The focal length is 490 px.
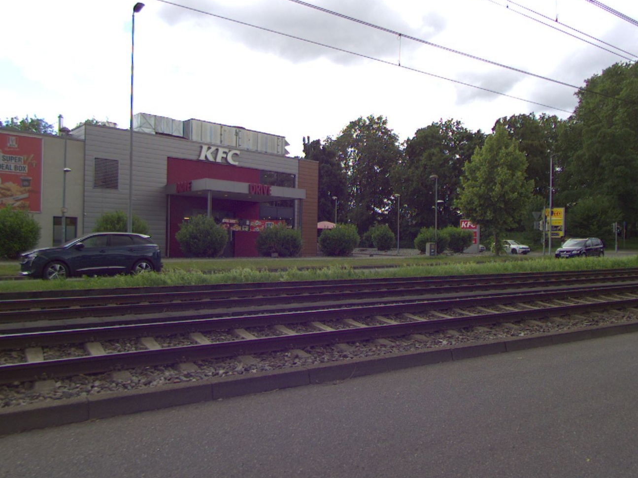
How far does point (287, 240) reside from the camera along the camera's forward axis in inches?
1179

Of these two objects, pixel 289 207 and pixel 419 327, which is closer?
pixel 419 327

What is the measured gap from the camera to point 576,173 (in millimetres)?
65534

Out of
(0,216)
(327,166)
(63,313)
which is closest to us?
(63,313)

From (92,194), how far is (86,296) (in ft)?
71.8

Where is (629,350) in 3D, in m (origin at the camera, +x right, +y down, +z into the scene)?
(4.02, 1.40, 6.60)

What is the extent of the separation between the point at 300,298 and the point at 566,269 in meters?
12.9

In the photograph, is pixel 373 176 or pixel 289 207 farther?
pixel 373 176

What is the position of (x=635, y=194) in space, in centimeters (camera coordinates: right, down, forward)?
(3868, -530, 6221)

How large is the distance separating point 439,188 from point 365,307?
60852mm

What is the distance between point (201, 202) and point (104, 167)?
7101 millimetres

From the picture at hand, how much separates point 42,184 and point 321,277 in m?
21.2

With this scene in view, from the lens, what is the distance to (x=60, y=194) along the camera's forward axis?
27.3 metres

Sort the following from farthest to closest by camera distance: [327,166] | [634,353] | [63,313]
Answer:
[327,166] > [63,313] > [634,353]

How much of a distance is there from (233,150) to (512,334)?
103 ft

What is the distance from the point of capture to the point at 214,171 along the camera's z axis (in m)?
34.6

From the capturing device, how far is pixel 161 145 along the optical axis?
31.6m

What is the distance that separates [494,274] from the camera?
1639cm

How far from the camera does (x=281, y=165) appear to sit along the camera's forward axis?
39042mm

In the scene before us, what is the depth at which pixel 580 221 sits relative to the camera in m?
59.0

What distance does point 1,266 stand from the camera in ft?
56.4

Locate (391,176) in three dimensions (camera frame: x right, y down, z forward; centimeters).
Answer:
(1034, -858, 7069)

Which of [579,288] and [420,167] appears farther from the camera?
[420,167]
